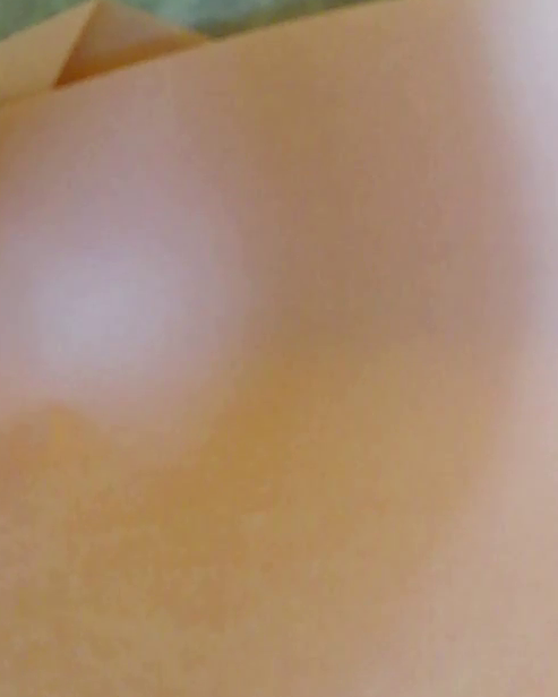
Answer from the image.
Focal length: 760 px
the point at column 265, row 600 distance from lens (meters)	0.08
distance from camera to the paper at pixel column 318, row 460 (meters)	0.08
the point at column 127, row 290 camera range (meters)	0.07
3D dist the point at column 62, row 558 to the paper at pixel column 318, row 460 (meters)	0.03
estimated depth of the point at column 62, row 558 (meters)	0.08
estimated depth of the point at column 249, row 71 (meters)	0.06
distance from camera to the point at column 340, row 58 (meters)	0.06
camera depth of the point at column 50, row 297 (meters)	0.07
